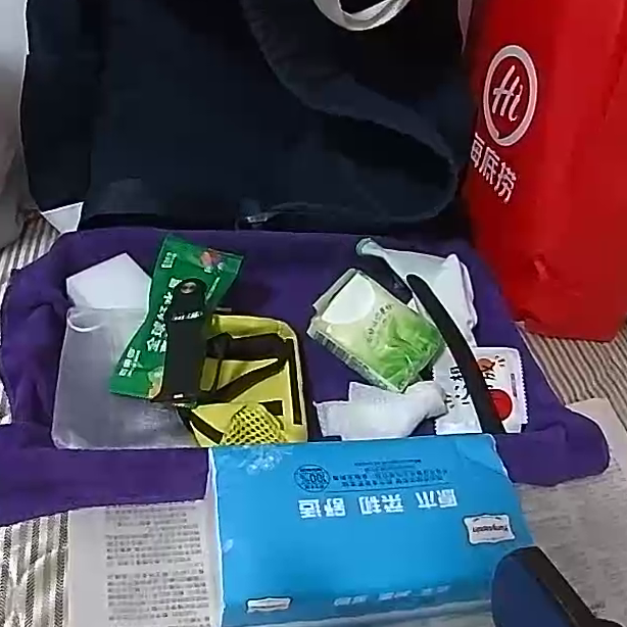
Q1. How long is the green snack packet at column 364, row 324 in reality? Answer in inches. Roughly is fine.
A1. 3 inches

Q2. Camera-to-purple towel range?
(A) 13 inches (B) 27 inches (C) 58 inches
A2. (A)

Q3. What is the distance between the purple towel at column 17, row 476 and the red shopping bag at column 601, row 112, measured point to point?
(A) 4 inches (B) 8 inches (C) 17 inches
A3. (C)

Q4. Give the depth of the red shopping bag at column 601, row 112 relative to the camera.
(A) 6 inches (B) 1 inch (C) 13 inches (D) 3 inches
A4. (C)

